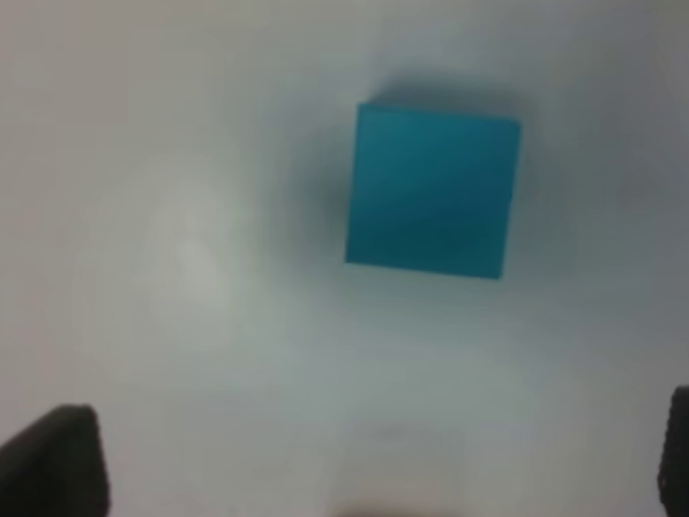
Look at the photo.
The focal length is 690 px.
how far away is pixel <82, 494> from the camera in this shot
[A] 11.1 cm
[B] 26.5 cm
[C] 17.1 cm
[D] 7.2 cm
[A] 11.1 cm
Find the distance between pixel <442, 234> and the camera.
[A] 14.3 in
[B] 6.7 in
[B] 6.7 in
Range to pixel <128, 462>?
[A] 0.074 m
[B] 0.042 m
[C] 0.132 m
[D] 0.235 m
[D] 0.235 m
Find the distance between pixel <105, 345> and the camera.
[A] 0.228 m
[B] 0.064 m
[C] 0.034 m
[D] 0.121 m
[A] 0.228 m
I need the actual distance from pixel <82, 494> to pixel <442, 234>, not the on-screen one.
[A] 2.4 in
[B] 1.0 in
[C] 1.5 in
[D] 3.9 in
[D] 3.9 in
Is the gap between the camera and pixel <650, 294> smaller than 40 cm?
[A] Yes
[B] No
[A] Yes
